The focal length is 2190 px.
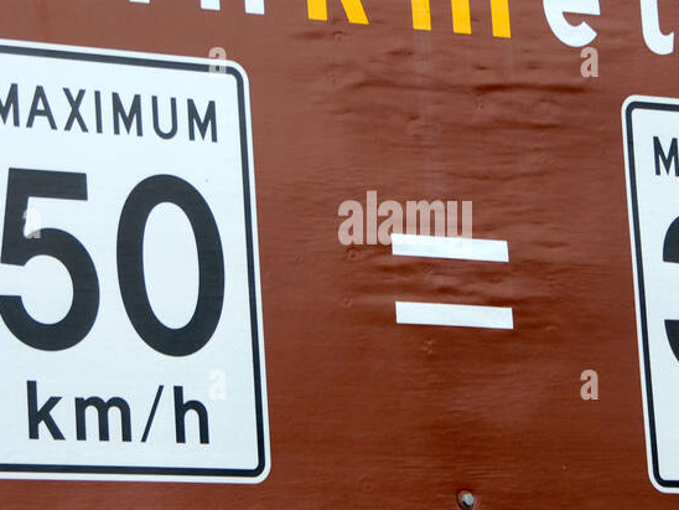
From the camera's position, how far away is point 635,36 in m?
4.15

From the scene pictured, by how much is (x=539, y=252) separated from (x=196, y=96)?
69 cm

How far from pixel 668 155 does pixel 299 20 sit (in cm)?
76

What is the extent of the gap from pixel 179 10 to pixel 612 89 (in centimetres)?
86

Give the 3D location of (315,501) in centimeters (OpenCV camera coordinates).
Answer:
(-4, 41, 360)

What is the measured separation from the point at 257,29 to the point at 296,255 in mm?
409

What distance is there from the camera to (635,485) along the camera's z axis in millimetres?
3856

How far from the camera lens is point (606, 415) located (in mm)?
3885

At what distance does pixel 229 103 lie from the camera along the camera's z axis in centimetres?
374

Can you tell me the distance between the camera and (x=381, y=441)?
3689mm

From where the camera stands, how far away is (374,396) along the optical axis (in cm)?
371

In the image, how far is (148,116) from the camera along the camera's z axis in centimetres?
366

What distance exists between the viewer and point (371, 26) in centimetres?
392

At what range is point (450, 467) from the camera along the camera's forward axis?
3.73 m

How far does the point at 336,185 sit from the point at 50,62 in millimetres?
540

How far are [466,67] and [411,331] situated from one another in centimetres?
53

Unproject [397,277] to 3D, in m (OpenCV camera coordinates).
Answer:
(0.10, 0.04, 3.79)

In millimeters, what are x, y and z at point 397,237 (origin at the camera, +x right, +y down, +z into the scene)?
(101, -30, 3816)
